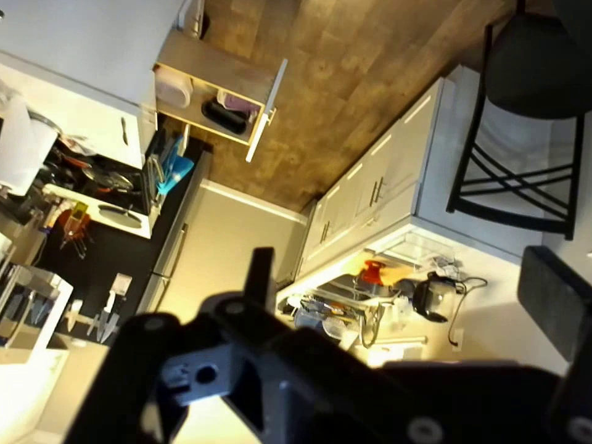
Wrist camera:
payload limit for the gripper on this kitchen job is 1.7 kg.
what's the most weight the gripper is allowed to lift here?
1.7 kg
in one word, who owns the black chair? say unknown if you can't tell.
unknown
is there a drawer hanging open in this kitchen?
yes, a drawer with some containers in it is pulled open.
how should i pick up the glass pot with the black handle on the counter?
grip it by the black handle and keep it level, since glass can break and there might be liquid inside.
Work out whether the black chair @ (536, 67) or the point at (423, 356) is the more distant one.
point at (423, 356)
